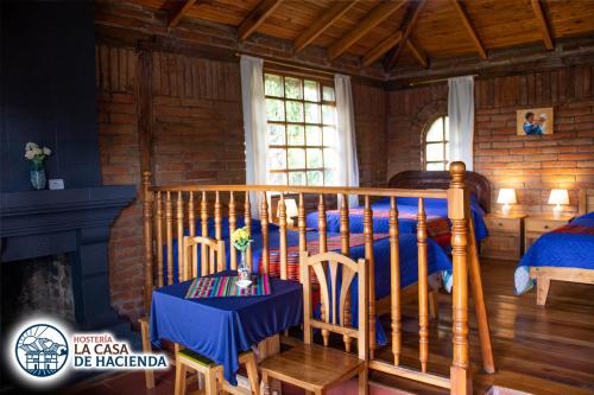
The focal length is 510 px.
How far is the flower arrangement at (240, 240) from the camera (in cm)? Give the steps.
Edges: (241, 227), (241, 251)
True size ≈ 14.4 cm
Size in the image = 251 - 227 = 24 px
Depth = focal length * true size / size in the image = 510 * 14.4 / 24 = 306.0 cm
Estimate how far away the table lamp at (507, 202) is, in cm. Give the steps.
Edges: (506, 188), (506, 214)
True size ≈ 33.8 cm
Size in the image = 214 - 188 = 26 px
Depth = focal length * true size / size in the image = 510 * 33.8 / 26 = 663.0 cm
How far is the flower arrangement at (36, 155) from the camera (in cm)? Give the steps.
Edges: (24, 153), (52, 153)
True size ≈ 19.4 cm
Size in the image = 52 - 24 = 28 px
Depth = focal length * true size / size in the image = 510 * 19.4 / 28 = 353.4 cm
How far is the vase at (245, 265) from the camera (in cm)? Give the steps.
Edges: (246, 248), (246, 288)
True size ≈ 23.2 cm
Size in the image = 288 - 248 = 40 px
Depth = focal length * true size / size in the image = 510 * 23.2 / 40 = 295.8 cm
